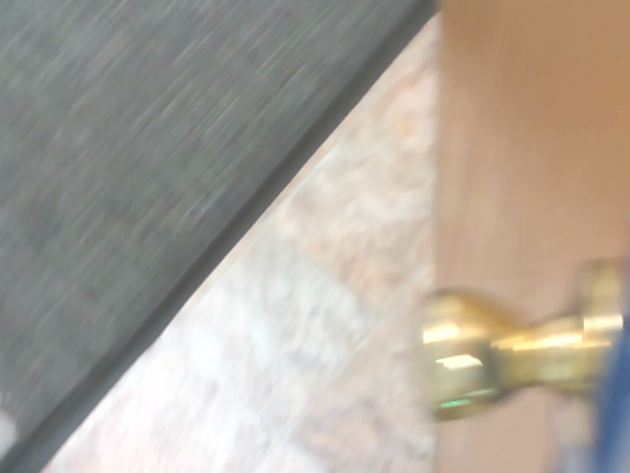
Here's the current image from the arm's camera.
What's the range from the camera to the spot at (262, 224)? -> Seen from the camera, the spot at (262, 224) lies at a depth of 1.36 m.
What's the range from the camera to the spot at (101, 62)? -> Seen from the camera, the spot at (101, 62) lies at a depth of 1.45 m.
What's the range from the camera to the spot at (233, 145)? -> Seen from the camera, the spot at (233, 145) lies at a depth of 1.40 m.
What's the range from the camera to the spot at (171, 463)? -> Seen from the camera, the spot at (171, 463) lies at a depth of 1.27 m.
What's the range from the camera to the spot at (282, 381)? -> Seen from the camera, the spot at (282, 381) lies at a depth of 1.30 m.
